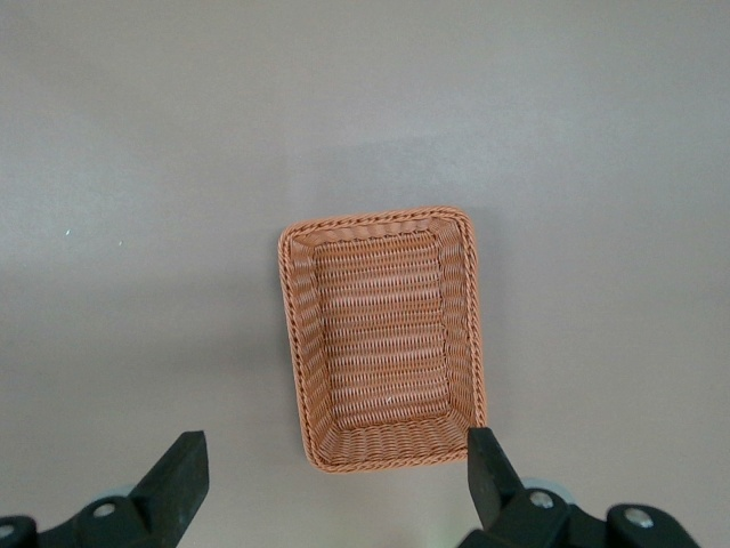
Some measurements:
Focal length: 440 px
pixel (x=658, y=340) further than 400 mm from cam
Answer: Yep
Need depth of pixel (x=631, y=128) from the camera. (in millimeters) No need to be exact.
Answer: ~573 mm
How far back from the lens is pixel (x=395, y=164) (millimeters)? No need to be exact.
Answer: ~584 mm
Not the pixel distance, the real one: how far is pixel (x=266, y=251) from pixel (x=429, y=180) (millimeters)? No need to be exact.
Answer: ~240 mm
